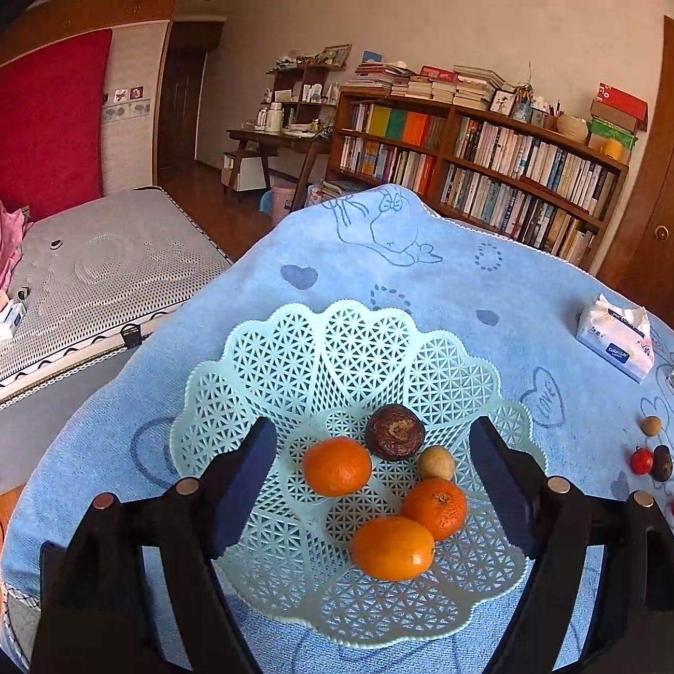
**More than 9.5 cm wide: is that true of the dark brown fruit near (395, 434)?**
no

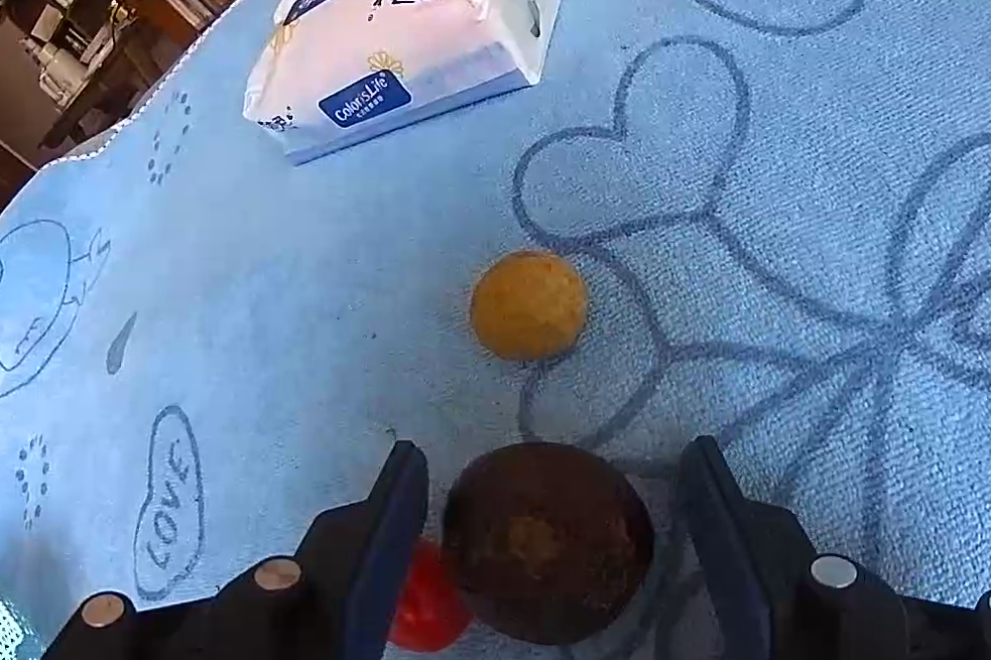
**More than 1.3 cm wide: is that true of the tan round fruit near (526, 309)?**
yes

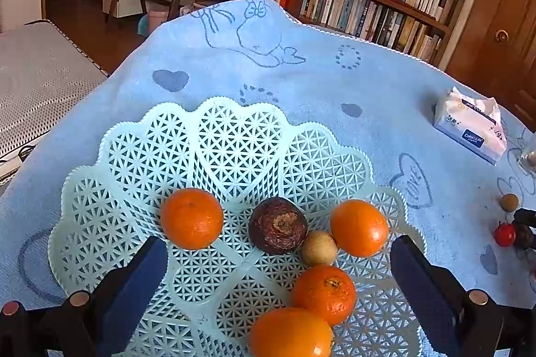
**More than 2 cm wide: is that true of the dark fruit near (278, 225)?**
yes

